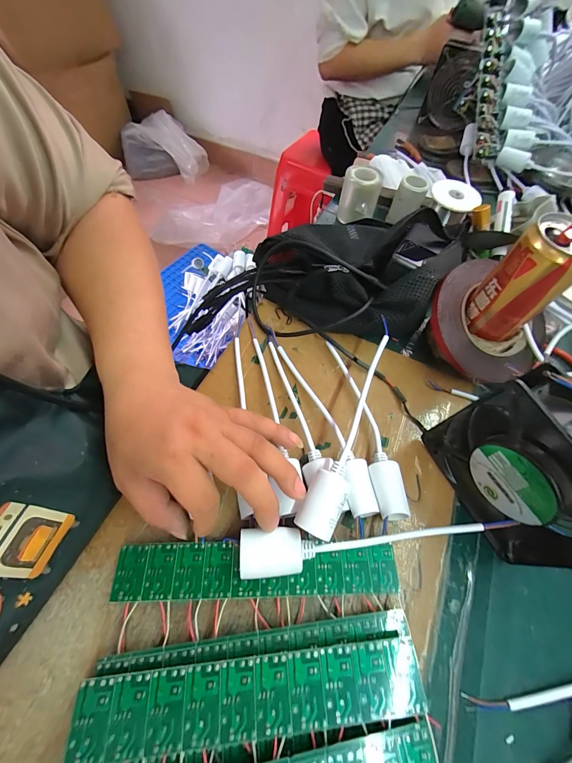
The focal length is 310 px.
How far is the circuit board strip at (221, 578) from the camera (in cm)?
22.7
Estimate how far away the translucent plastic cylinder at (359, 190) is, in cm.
44.0
